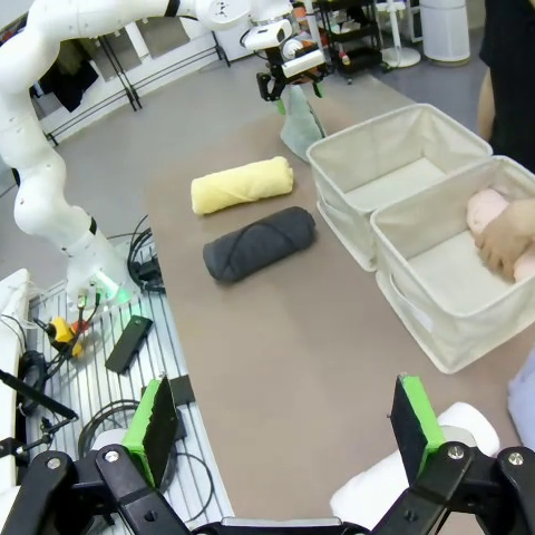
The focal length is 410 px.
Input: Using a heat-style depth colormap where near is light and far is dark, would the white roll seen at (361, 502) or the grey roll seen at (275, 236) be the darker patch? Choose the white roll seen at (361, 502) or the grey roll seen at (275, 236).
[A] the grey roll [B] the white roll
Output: A
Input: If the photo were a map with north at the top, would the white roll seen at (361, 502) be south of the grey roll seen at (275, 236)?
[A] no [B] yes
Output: B
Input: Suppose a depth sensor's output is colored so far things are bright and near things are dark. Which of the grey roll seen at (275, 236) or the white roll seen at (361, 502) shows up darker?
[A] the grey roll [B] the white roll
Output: B
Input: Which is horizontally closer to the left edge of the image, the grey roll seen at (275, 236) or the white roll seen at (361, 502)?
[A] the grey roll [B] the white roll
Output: A
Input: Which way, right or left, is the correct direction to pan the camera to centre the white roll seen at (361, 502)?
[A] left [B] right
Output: B
